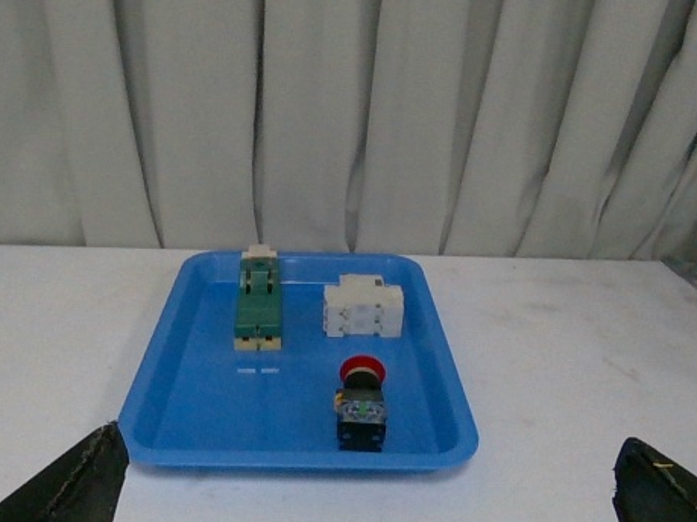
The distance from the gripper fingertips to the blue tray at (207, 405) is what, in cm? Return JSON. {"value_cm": 42.3}
